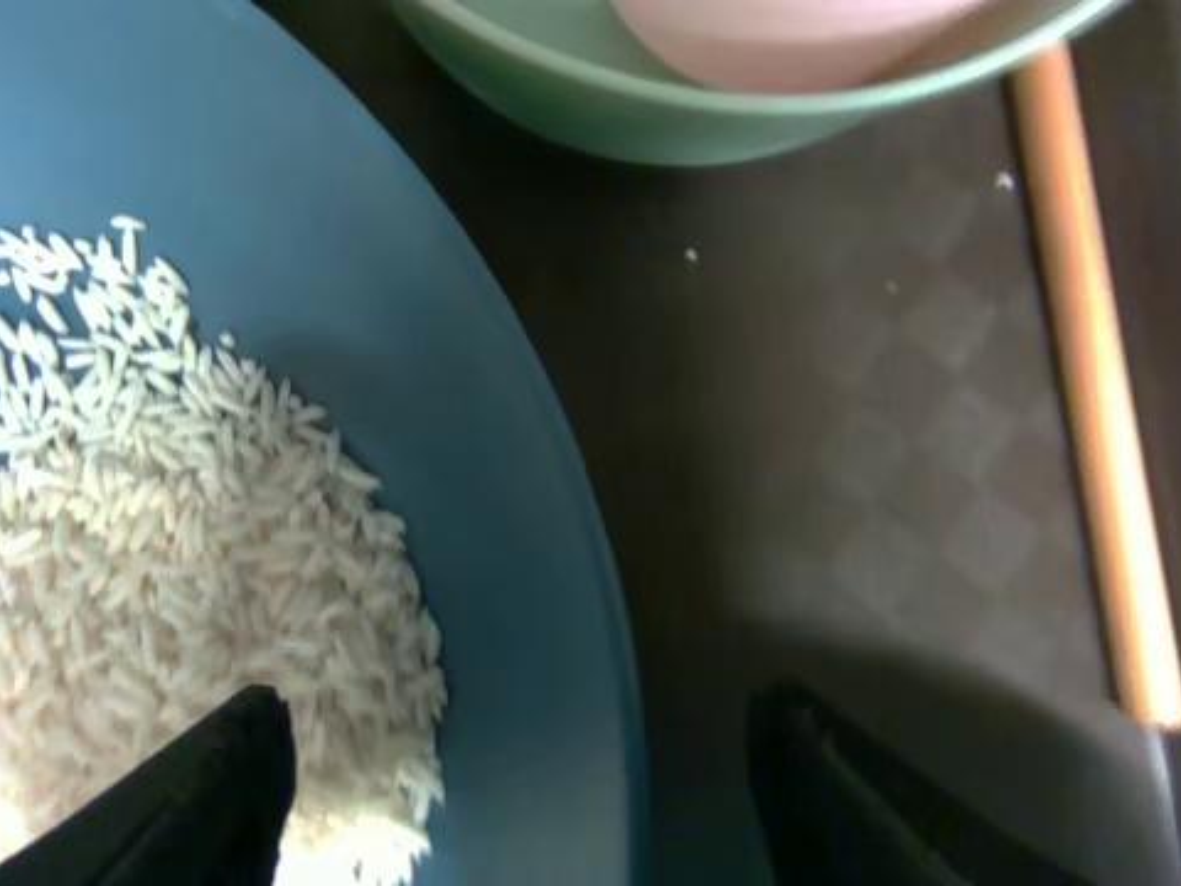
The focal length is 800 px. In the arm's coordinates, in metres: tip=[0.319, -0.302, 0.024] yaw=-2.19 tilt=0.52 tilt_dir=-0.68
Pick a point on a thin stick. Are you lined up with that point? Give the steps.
Thin stick: at (1083, 311)
Where the gripper would land: (502, 704)
Offset right in the picture ≈ 0.091 m
Offset up in the picture ≈ 0.058 m
Picture right, in the arm's axes = (cos(yaw), sin(yaw)) = (cos(-2.19), sin(-2.19)) = (-0.580, -0.814)
Picture up, in the arm's axes = (-sin(yaw), cos(yaw)) = (0.814, -0.580)
Move = offset right · picture right + offset up · picture up = 0.091 · (-0.580, -0.814) + 0.058 · (0.814, -0.580) = (-0.006, -0.108) m
Target = tip + move = (0.319, -0.302) + (-0.006, -0.108) = (0.313, -0.410) m
Distance to move = √((-0.006)² + (-0.108)²) = 0.108 m
Lined up (within 0.02 m)? 0.108 ≥ 0.02, so no
